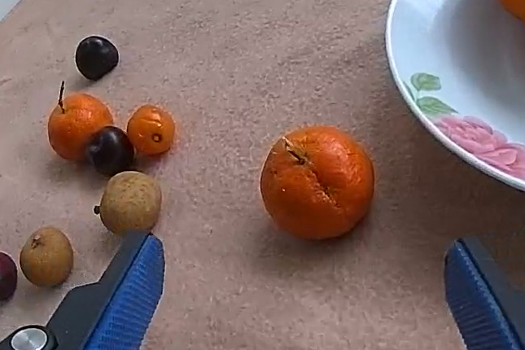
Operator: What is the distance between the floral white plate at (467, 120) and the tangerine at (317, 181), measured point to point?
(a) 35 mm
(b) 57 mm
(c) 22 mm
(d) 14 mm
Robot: b
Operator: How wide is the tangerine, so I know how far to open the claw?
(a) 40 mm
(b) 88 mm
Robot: a
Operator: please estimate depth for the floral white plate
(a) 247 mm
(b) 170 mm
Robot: b
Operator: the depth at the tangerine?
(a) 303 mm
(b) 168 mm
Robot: b
